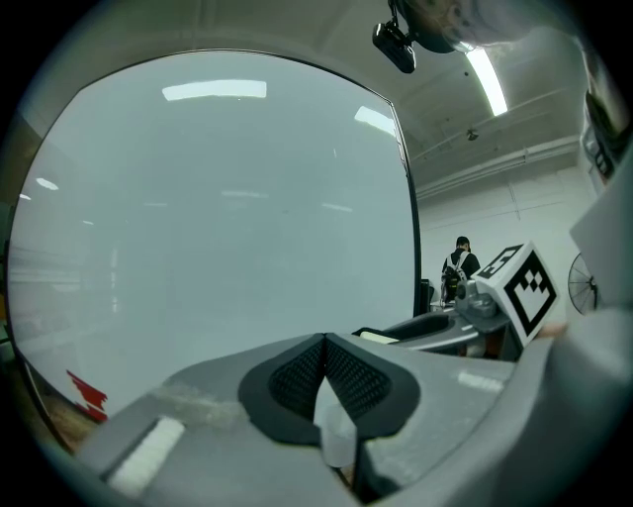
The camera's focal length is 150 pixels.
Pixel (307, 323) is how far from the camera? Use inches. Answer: 7.5
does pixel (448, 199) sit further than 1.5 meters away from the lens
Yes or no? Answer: yes
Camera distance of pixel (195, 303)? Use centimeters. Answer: 14.2
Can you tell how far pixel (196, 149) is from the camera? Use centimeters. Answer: 14.6
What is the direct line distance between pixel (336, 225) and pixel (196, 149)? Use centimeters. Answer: 23.3
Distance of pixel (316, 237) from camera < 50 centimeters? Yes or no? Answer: yes
